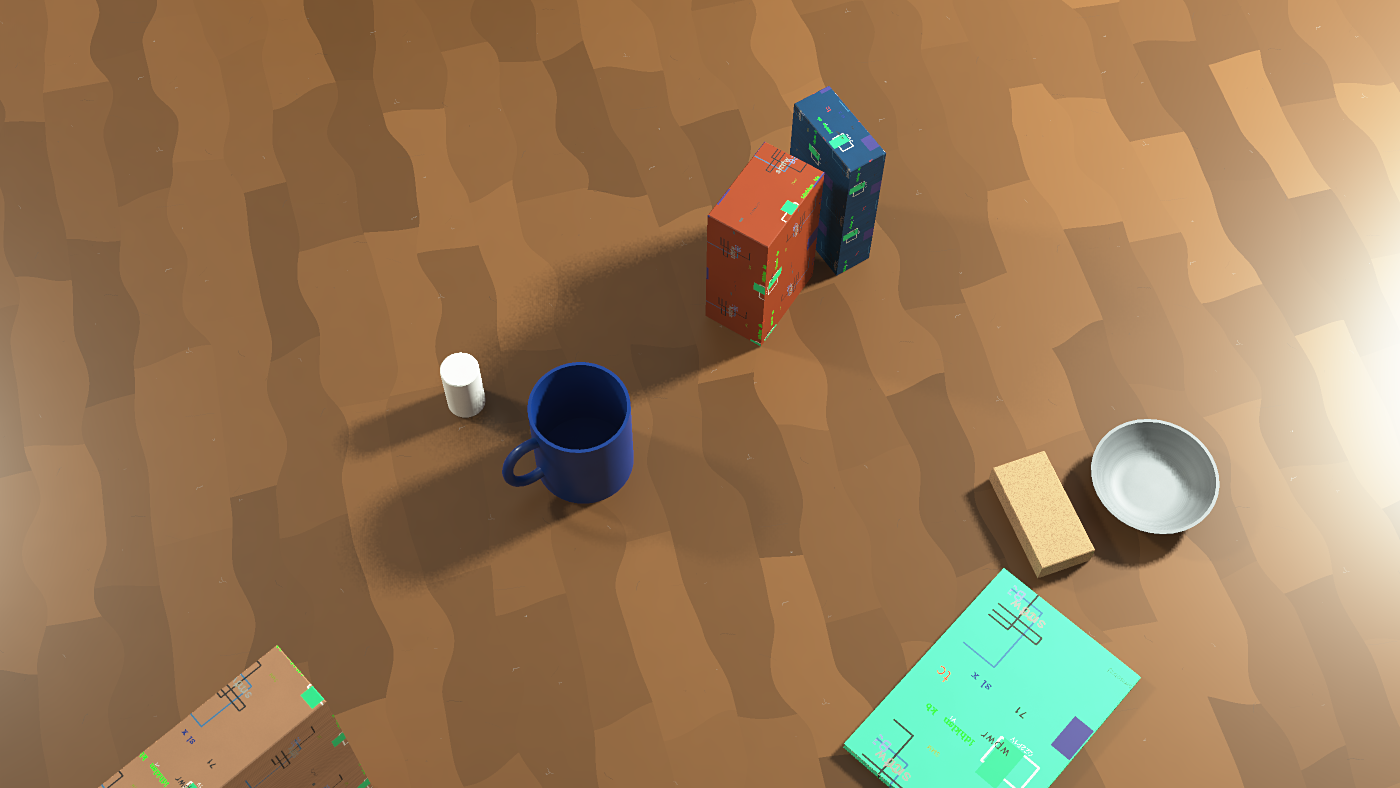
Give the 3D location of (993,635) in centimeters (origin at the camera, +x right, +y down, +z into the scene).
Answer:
(25.7, 21.2, 156.3)

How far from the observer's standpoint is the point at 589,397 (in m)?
1.637

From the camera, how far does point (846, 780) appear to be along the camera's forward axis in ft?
4.959

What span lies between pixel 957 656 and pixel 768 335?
0.365 meters

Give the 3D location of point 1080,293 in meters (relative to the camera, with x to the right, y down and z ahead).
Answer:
(0.372, -0.098, 1.745)

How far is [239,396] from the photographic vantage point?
1.684 metres

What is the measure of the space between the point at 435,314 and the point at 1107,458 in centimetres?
65.2

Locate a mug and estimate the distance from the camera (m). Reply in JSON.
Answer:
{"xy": [577, 423], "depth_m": 1.668}

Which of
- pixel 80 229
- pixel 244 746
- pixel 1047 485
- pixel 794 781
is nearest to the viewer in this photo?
pixel 244 746

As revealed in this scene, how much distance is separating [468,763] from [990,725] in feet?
1.463

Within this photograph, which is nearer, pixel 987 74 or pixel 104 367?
pixel 104 367

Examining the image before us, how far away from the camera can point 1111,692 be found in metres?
1.539

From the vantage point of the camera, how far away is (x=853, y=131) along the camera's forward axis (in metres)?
1.620

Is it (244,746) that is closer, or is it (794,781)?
(244,746)

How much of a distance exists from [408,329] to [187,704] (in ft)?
1.343

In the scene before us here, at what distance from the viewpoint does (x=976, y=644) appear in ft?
5.116

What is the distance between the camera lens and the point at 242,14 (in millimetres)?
1905

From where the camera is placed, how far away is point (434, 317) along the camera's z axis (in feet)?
5.666
